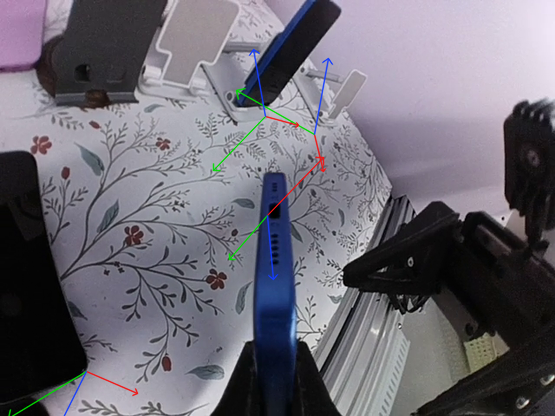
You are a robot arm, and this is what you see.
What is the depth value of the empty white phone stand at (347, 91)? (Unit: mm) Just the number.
436
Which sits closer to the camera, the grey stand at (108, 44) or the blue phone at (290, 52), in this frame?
grey stand
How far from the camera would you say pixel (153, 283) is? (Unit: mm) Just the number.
188
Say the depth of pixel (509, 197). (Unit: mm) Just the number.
119
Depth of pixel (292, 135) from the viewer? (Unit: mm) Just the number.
392
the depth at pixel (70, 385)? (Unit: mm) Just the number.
121
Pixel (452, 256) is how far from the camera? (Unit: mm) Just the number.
171
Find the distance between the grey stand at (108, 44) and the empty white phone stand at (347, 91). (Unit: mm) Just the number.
362
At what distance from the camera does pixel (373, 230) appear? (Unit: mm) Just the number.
454
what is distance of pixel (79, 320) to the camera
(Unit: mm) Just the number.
143
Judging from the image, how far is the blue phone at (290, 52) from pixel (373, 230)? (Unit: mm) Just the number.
303
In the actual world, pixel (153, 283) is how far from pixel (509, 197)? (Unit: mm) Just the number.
223
